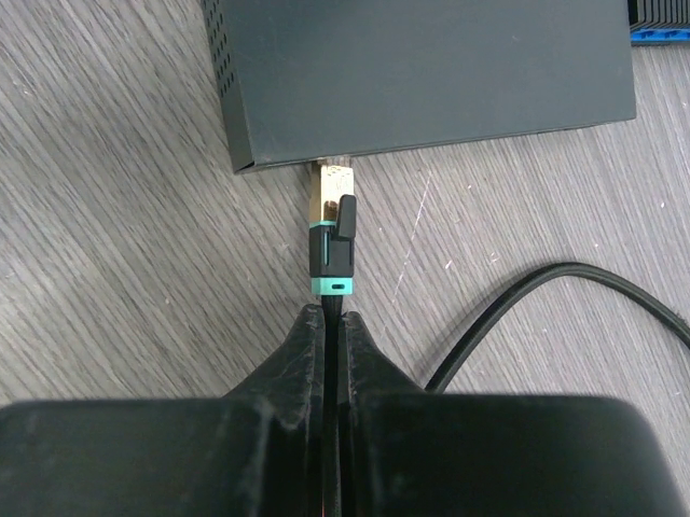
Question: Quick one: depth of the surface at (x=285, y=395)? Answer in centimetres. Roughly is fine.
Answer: 8

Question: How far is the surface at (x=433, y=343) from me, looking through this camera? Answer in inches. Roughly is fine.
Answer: 7

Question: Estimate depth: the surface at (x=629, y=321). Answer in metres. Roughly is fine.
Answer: 0.23

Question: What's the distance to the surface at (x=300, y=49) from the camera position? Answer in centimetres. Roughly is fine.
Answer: 12

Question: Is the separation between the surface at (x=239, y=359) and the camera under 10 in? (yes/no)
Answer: yes

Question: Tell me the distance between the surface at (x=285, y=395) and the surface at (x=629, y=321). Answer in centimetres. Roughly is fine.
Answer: 21

